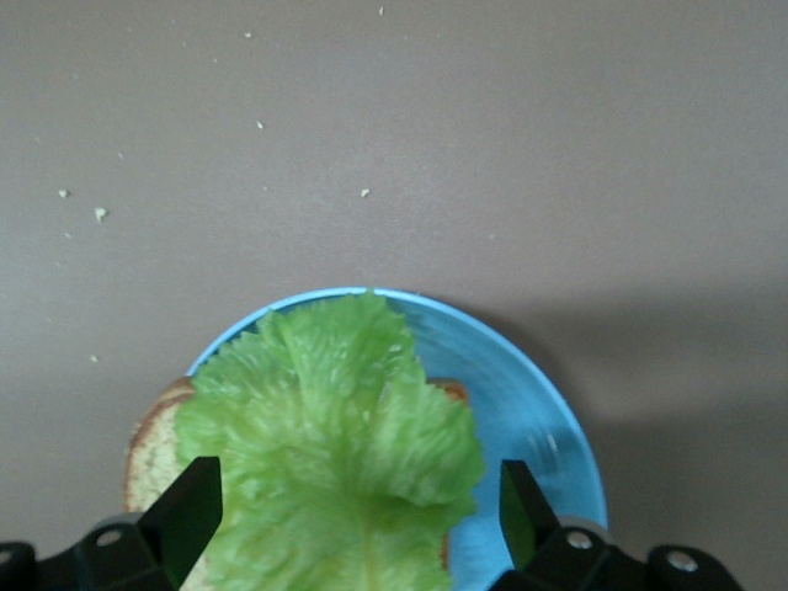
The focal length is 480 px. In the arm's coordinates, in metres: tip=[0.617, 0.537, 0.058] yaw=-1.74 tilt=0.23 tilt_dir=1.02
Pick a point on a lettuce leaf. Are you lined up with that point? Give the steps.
Lettuce leaf: pixel (351, 461)
Spot straight below the gripper: (380, 449)
Offset right in the picture ≈ -0.011 m
Offset up in the picture ≈ -0.005 m
Picture right, in the arm's axes = (cos(yaw), sin(yaw)) = (cos(-1.74), sin(-1.74)) = (-0.168, -0.986)
Picture up, in the arm's axes = (-sin(yaw), cos(yaw)) = (0.986, -0.168)
Move = offset right × picture right + offset up × picture up = -0.011 × (-0.168, -0.986) + (-0.005) × (0.986, -0.168) = (-0.003, 0.012) m
New position = tip + move = (0.617, 0.537) + (-0.003, 0.012) = (0.614, 0.549) m
Distance to move = √((-0.003)² + 0.012²) = 0.012 m
Lined up (within 0.02 m)? 0.012 < 0.02, so yes
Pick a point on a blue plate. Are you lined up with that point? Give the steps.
Blue plate: pixel (526, 424)
Spot straight below the gripper: (380, 449)
Offset right in the picture ≈ 0.057 m
Offset up in the picture ≈ 0.006 m
Picture right, in the arm's axes = (cos(yaw), sin(yaw)) = (cos(-1.74), sin(-1.74)) = (-0.168, -0.986)
Picture up, in the arm's axes = (-sin(yaw), cos(yaw)) = (0.986, -0.168)
Move = offset right × picture right + offset up × picture up = 0.057 × (-0.168, -0.986) + 0.006 × (0.986, -0.168) = (-0.004, -0.057) m
New position = tip + move = (0.617, 0.537) + (-0.004, -0.057) = (0.613, 0.480) m
Distance to move = √((-0.004)² + (-0.057)²) = 0.057 m
Lined up (within 0.02 m)? 0.057 ≥ 0.02, so no
